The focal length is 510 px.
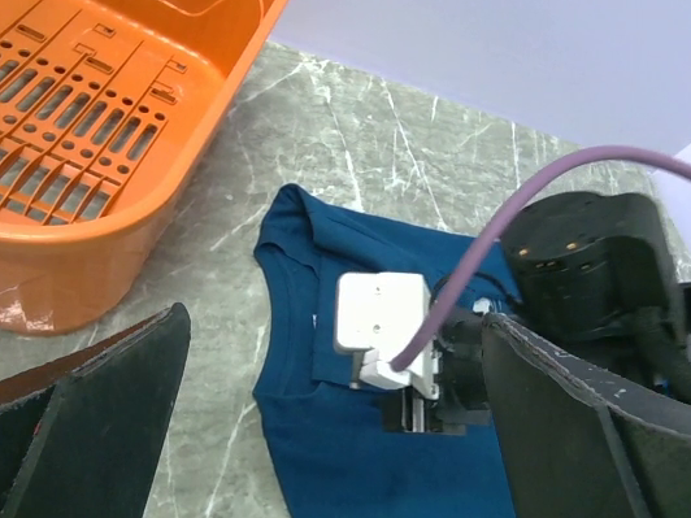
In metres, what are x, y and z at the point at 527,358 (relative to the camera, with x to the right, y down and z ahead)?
(0.040, 0.022, 0.109)

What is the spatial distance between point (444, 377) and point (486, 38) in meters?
0.560

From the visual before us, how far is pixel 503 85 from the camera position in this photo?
763 mm

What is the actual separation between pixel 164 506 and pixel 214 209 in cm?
25.8

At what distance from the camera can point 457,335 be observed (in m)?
0.311

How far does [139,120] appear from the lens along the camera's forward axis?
0.483 meters

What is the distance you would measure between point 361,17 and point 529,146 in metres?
0.336

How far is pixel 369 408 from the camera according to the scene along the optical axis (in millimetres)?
437

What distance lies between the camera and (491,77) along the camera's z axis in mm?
748

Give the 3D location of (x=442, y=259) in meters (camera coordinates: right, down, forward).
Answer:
(0.109, 0.000, 0.570)

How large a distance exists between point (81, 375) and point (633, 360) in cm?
24.8

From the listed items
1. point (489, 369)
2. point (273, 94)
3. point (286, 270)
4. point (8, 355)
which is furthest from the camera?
point (273, 94)

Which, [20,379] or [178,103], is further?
[178,103]

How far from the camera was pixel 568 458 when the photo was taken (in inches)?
3.46

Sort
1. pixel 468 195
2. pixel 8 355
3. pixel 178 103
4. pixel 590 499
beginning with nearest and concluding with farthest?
pixel 590 499
pixel 8 355
pixel 178 103
pixel 468 195

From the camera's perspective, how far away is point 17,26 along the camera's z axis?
478 millimetres

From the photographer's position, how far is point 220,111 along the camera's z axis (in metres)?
0.317

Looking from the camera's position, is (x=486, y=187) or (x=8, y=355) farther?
(x=486, y=187)

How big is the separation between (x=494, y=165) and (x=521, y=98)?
14.3cm

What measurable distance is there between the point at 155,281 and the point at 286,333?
0.118m

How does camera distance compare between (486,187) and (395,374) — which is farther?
(486,187)

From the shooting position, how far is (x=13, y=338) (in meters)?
0.357

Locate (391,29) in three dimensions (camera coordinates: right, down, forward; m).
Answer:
(0.061, -0.304, 0.671)
